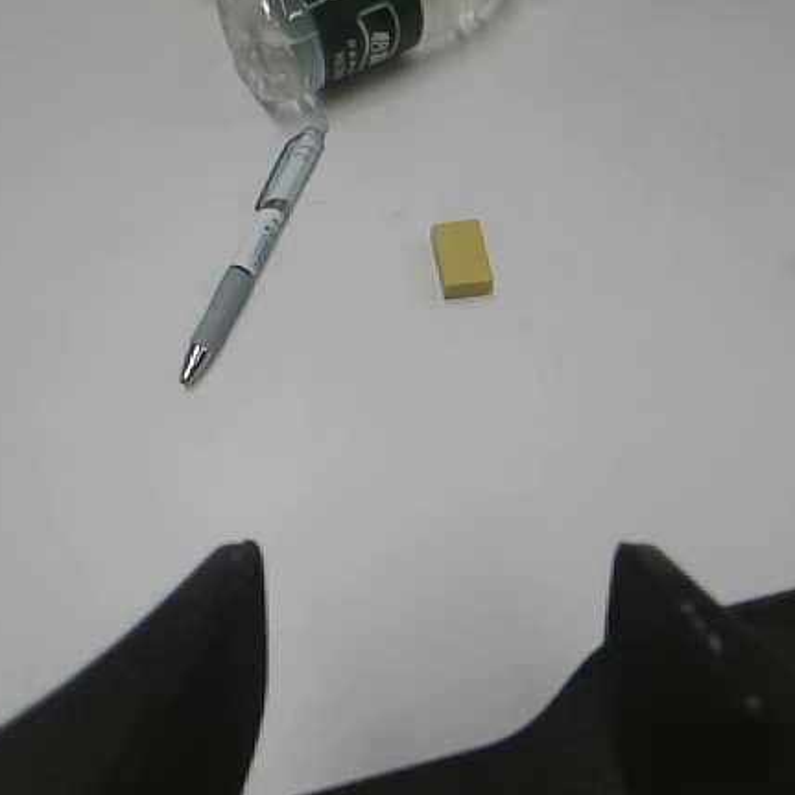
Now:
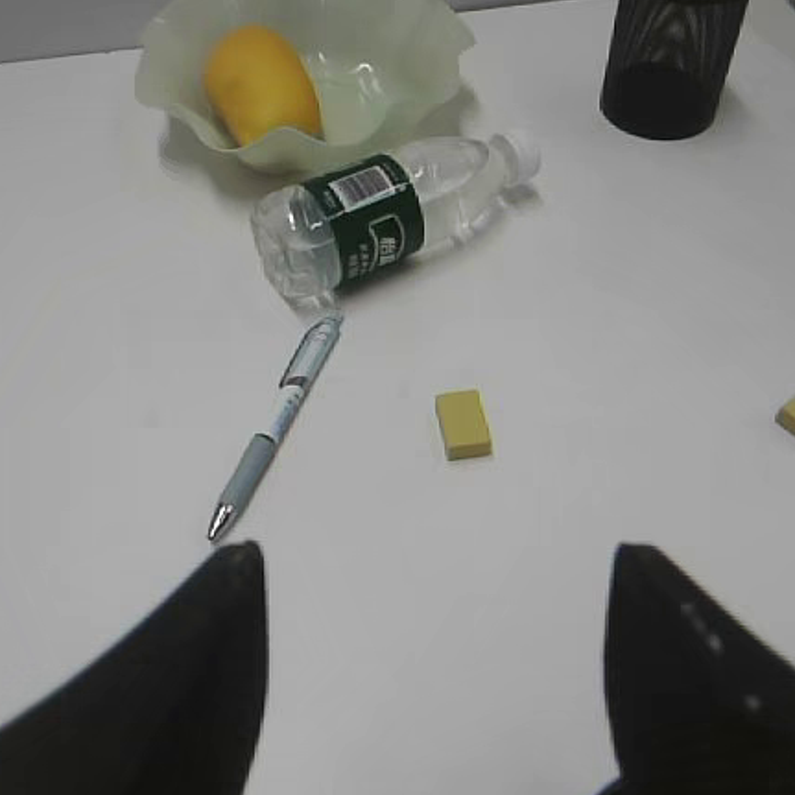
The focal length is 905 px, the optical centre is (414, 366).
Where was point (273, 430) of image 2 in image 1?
[250, 261]
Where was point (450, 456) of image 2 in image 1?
[447, 295]
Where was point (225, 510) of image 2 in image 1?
[200, 349]
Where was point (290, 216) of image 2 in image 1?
[264, 3]
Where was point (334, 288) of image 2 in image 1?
[317, 91]
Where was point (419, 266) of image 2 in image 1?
[416, 65]
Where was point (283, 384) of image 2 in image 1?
[259, 207]
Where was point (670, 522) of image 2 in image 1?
[681, 374]
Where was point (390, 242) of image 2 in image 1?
[382, 38]
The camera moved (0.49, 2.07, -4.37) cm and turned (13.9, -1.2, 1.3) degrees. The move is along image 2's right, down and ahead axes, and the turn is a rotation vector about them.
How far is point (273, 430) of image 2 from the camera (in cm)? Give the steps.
In image 1: (250, 261)
Lens distortion: small
Without the rotation = (250, 261) rotated by (-13.9, 1.2, -1.3) degrees = (269, 485)
Disparity in y = 485 − 430 = 55 px
Pixels from centre = 485 − 366 = 119 px
Depth = (focal length × move down − pixels from centre × move ahead) / disparity = (905 × 2.07 − 119 × (-4.37)) / 55 = (1873.35 − (-520.03)) / 55 = 2393.38 / 55 = 43.5 cm
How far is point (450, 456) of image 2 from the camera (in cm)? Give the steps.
In image 1: (447, 295)
Lens distortion: small
Without the rotation = (447, 295) rotated by (-13.9, 1.2, -1.3) degrees = (467, 515)
Disparity in y = 515 − 456 = 59 px
Pixels from centre = 515 − 366 = 149 px
Depth = (focal length × move down − pixels from centre × move ahead) / disparity = (905 × 2.07 − 149 × (-4.37)) / 59 = (1873.35 − (-651.13)) / 59 = 2524.48 / 59 = 42.8 cm
